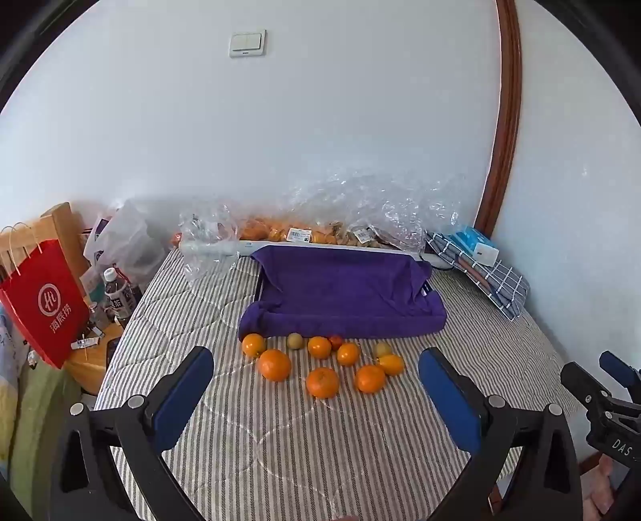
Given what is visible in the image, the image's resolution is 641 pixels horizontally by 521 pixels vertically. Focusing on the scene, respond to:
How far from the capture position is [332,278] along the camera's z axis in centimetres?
49.5

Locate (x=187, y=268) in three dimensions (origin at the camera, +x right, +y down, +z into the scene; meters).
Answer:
(-0.249, -0.018, 0.430)

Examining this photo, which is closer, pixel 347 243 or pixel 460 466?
pixel 460 466

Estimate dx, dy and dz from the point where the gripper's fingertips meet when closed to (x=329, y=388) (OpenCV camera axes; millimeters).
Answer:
(17, 99, 146)

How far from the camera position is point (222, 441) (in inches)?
8.79

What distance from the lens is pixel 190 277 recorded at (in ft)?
1.39

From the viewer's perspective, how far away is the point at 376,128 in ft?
1.79

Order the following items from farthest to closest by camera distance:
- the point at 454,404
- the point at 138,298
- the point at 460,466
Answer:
1. the point at 138,298
2. the point at 460,466
3. the point at 454,404

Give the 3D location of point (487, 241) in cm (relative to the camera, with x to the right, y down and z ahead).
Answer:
(47.0, -10.1, 55.4)

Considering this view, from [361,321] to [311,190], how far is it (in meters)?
0.38

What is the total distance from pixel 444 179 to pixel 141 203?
36.37 inches

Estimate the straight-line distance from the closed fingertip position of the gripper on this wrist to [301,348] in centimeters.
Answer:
23.7

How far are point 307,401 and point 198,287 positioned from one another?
301 mm

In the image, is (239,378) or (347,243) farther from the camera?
(347,243)

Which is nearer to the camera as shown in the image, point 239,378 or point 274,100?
point 239,378

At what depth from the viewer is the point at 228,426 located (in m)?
0.24

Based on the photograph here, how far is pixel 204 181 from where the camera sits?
57.7 centimetres

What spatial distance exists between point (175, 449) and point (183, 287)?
1.027 feet

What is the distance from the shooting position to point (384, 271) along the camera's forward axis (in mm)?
522

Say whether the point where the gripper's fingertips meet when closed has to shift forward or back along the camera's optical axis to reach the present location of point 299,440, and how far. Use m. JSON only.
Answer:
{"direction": "forward", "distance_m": 0.109}

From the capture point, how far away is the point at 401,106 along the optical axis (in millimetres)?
512

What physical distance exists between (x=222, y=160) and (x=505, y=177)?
0.87 metres

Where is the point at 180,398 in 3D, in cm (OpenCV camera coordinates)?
(-5.0, 4.4, 7.3)

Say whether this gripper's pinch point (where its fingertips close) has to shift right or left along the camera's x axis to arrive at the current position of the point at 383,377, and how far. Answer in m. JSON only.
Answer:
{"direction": "right", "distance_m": 0.090}

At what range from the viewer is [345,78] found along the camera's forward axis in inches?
18.23

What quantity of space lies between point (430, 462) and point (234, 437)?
23.9 centimetres

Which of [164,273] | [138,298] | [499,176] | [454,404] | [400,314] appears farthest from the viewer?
[499,176]
